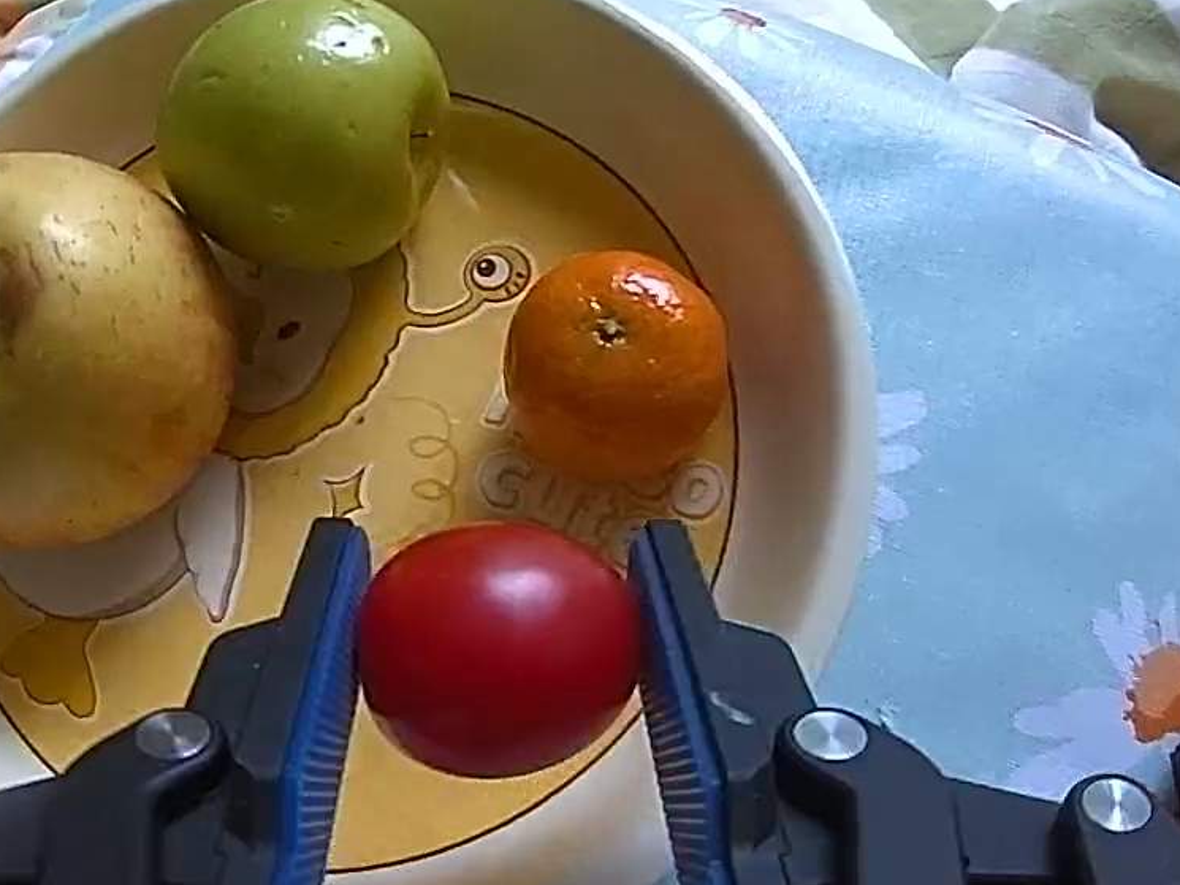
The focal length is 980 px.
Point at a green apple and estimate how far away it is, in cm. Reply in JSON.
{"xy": [308, 129], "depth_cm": 16.2}
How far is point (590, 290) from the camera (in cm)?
15.2
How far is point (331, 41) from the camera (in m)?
0.165
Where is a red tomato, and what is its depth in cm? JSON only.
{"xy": [501, 643], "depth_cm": 9.9}
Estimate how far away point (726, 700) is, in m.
0.085
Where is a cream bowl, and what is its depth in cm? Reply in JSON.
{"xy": [805, 239], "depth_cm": 15.5}
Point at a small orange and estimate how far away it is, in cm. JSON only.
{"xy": [616, 360], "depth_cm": 14.7}
